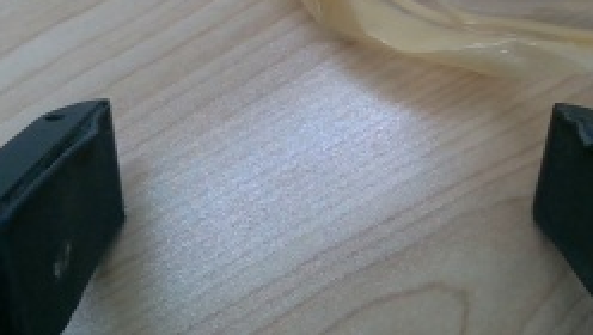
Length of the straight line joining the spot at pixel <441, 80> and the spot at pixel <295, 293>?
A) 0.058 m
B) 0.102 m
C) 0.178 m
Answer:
A
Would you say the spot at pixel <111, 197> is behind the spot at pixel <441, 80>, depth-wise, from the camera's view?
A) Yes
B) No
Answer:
B
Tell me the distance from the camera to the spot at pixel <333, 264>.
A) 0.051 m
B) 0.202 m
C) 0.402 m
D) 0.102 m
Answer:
D
